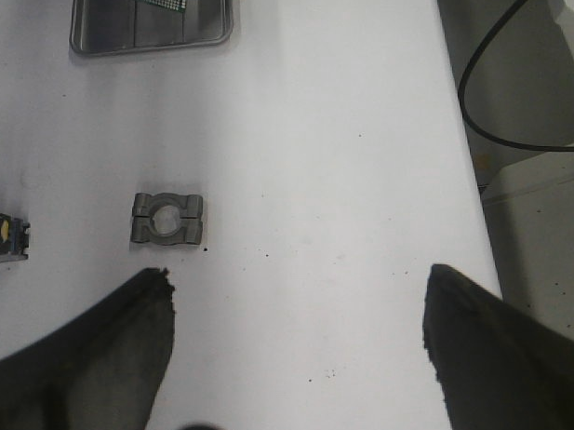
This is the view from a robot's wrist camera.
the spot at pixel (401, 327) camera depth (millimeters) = 326
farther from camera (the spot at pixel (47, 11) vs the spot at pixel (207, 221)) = spot at pixel (47, 11)
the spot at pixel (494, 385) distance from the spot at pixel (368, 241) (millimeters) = 261
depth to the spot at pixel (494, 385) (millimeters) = 84
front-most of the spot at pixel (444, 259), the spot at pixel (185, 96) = spot at pixel (444, 259)
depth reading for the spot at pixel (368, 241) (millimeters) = 343
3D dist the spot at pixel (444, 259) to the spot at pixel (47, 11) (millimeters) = 411
